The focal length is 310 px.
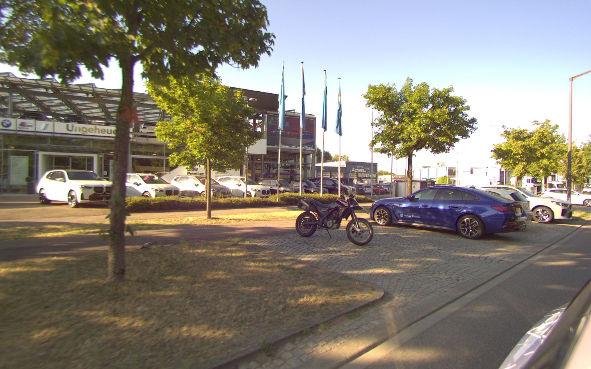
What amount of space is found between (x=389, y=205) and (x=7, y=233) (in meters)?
10.8

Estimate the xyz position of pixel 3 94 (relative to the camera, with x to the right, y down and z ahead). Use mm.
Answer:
(-25708, -7412, 27244)

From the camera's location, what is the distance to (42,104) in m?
29.5

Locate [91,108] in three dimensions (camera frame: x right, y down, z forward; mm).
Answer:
(-21266, -7453, 32443)

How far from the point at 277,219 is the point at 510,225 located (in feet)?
23.0

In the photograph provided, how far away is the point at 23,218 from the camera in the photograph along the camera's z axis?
989 centimetres

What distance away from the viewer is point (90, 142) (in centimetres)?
2381

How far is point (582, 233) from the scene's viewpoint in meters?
9.98

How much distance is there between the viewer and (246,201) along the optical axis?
51.4 ft

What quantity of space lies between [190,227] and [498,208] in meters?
8.57

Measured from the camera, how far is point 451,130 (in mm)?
17994

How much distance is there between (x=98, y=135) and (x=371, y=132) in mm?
23570

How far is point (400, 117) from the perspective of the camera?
20067mm

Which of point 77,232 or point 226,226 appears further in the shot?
point 226,226

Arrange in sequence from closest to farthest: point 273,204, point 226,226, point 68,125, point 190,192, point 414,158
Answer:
point 226,226
point 273,204
point 190,192
point 414,158
point 68,125

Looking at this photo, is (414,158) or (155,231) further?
(414,158)

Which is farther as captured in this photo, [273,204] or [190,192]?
[190,192]

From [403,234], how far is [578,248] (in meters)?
4.01

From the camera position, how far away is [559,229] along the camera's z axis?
10892mm

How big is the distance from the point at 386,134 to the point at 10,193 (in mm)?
26697

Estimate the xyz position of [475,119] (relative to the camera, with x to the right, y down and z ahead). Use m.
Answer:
(11.20, -3.62, 18.63)

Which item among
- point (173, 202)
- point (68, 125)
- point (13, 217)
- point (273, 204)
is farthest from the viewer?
point (68, 125)

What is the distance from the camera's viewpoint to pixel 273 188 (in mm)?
22029
